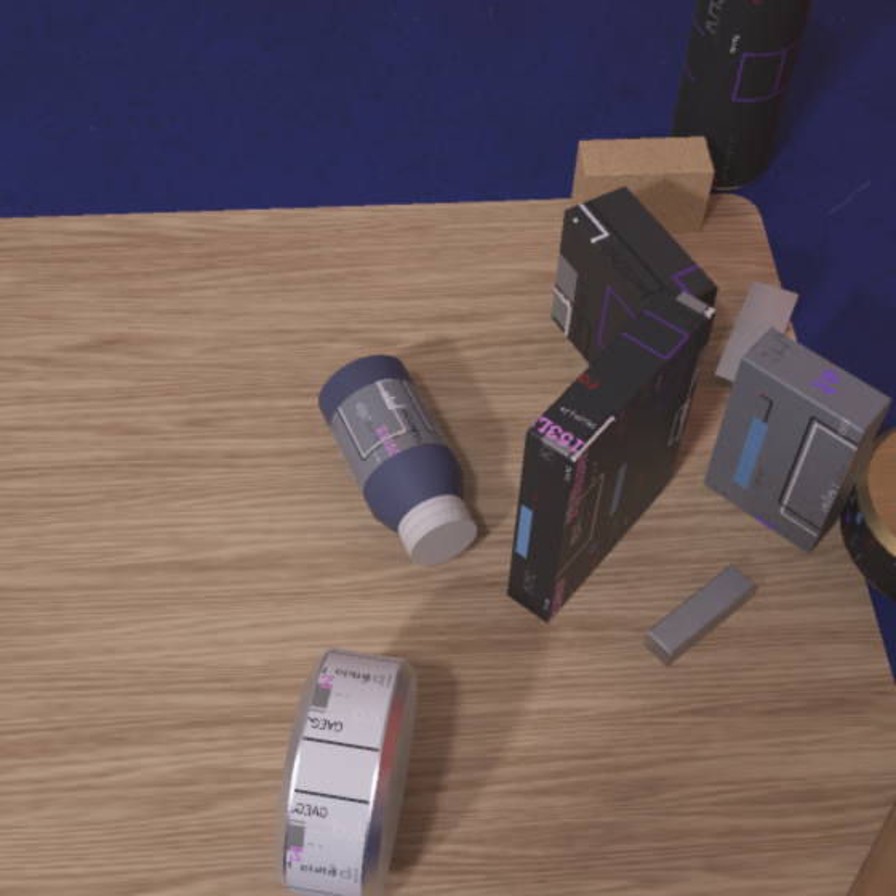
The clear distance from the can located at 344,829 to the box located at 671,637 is 10 cm.
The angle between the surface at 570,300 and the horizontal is 90 deg.
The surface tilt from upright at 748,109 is 0 deg.
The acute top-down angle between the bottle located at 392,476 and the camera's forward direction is 26 deg.
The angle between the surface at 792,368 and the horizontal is 0 deg.
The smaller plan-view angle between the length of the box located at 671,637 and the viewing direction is 48 deg.
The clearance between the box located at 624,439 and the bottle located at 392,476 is 2 cm.
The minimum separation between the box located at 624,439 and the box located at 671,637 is 4 cm.
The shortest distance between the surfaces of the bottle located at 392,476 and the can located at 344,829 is 6 cm.
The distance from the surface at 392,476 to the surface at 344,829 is 17 cm.
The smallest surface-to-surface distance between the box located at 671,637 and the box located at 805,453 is 3 cm.
